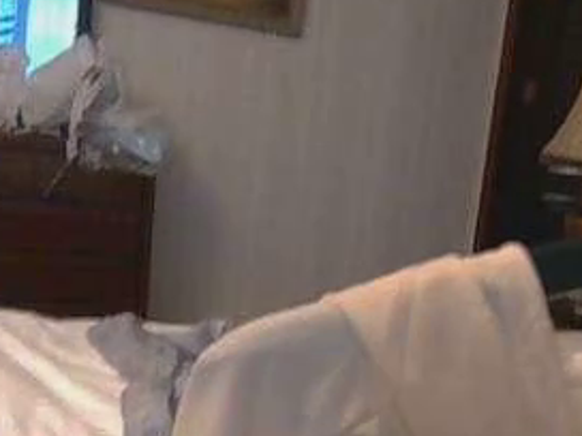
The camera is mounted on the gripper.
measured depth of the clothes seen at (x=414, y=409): 14.1 in.
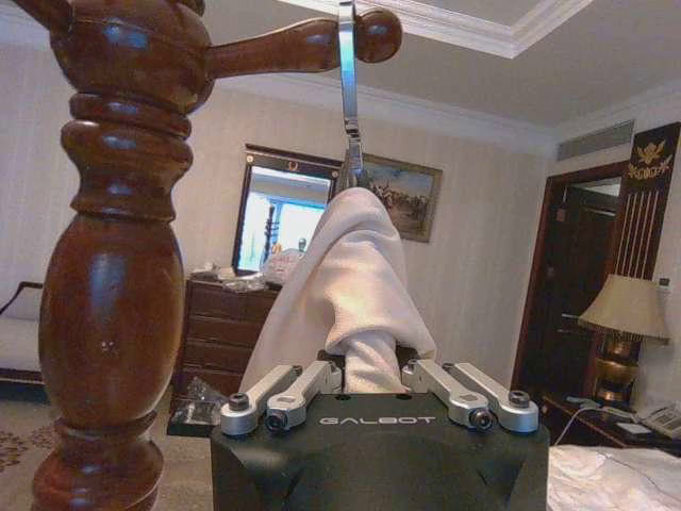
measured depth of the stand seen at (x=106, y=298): 9.3 in.
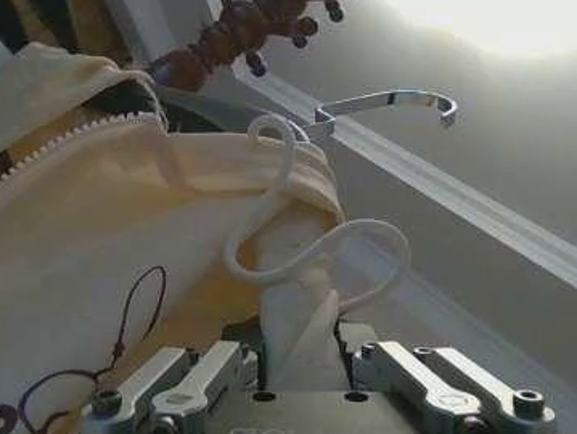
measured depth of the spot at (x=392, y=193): 142.5 in.
